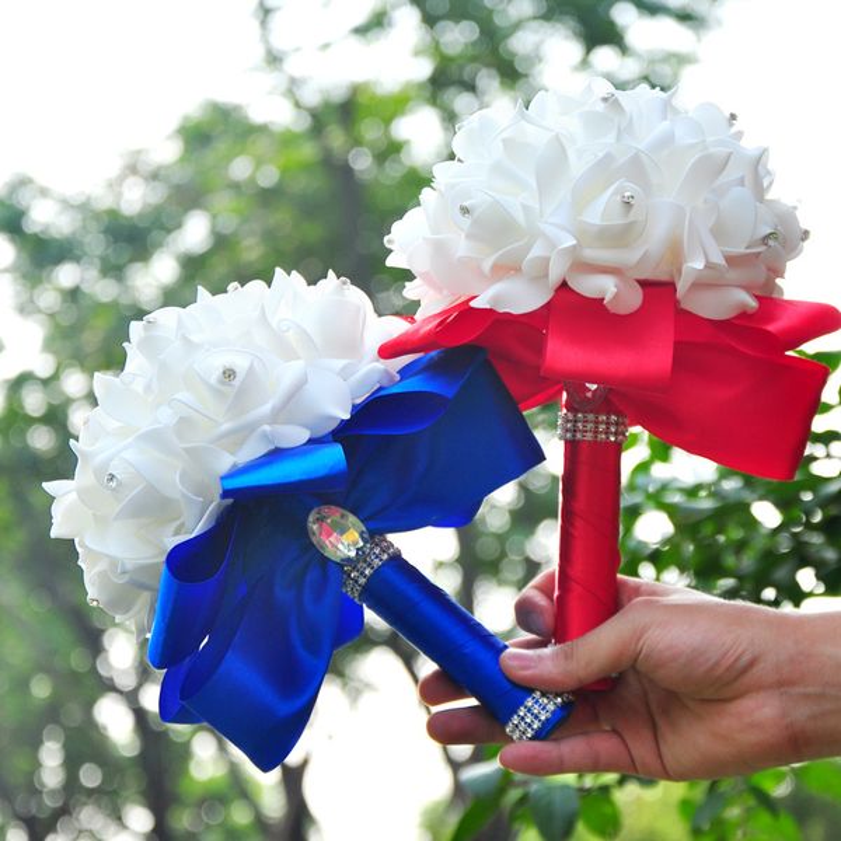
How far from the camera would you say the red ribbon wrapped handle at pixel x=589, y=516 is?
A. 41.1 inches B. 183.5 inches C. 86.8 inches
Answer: A
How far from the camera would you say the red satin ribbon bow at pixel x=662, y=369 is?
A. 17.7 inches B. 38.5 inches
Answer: B
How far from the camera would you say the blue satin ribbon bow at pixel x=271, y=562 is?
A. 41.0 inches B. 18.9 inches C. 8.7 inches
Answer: A
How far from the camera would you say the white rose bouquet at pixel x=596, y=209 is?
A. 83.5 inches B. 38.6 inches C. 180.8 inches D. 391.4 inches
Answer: B
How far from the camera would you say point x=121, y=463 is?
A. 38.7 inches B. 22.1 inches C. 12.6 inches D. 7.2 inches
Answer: A
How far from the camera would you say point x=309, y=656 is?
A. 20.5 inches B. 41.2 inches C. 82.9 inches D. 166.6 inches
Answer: B
